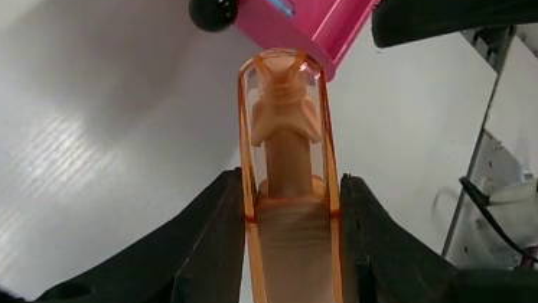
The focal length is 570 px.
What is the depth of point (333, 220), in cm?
13.9
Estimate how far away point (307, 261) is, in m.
0.140
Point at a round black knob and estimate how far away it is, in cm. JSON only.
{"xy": [214, 2], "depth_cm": 34.1}
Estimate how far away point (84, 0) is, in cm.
42.6
